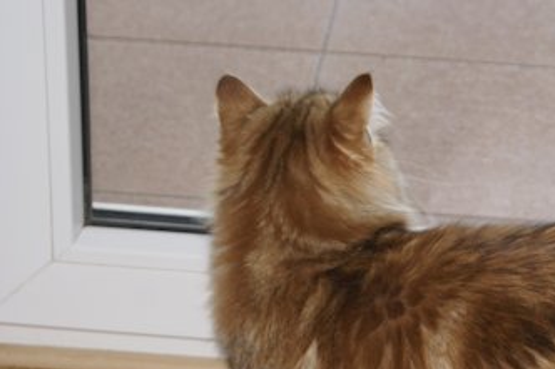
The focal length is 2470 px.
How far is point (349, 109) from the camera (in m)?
1.564
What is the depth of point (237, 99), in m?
1.587
